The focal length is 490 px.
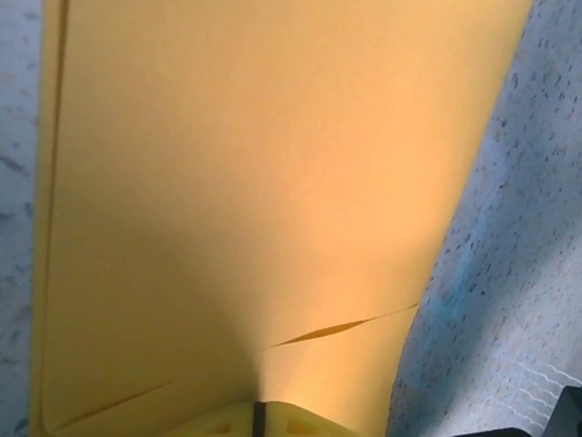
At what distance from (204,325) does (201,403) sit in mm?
16

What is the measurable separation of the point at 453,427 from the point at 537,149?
0.121 m

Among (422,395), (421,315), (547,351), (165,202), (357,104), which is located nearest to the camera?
(165,202)

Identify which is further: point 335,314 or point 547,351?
point 547,351

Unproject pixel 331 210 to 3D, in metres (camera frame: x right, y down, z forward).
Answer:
(0.007, -0.001, 0.088)

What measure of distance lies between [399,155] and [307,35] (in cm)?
3.6

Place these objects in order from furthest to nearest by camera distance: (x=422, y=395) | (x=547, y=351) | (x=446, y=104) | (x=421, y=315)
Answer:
1. (x=547, y=351)
2. (x=422, y=395)
3. (x=421, y=315)
4. (x=446, y=104)

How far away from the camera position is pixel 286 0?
0.214 feet

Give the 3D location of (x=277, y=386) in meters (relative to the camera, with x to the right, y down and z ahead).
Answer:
(-0.003, 0.033, 0.094)

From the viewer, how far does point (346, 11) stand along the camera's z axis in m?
0.074

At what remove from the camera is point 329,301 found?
97mm

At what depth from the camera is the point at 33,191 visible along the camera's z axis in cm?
4.9

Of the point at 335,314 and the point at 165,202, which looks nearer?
the point at 165,202

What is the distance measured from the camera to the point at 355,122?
8.5cm

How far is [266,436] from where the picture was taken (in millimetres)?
73

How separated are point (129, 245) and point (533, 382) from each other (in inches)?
12.62

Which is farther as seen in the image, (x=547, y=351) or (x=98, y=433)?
(x=547, y=351)

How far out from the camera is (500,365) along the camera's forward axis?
0.227 metres

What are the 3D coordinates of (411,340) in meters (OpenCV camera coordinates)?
(0.034, 0.034, 0.138)

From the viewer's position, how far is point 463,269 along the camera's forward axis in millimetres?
148

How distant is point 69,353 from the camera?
5.8 cm

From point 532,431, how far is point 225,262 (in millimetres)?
402

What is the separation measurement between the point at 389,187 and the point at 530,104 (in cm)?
6.6
